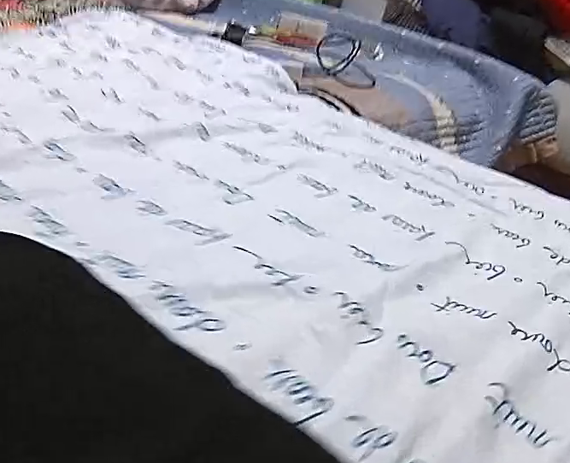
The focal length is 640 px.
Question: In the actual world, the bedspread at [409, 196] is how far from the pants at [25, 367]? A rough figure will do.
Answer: Around 34 centimeters, point to point.

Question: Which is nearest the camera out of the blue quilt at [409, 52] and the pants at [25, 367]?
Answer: Should be the pants.

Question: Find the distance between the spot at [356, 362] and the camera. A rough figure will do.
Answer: Looks like 30 centimeters.

